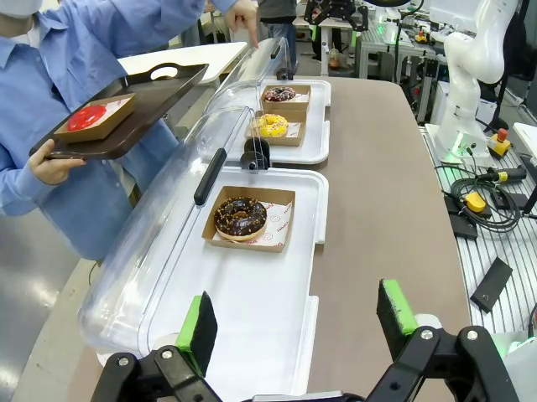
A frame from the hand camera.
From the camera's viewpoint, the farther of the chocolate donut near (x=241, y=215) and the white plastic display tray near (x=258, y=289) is the chocolate donut.
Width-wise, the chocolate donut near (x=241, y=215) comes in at 10 cm.
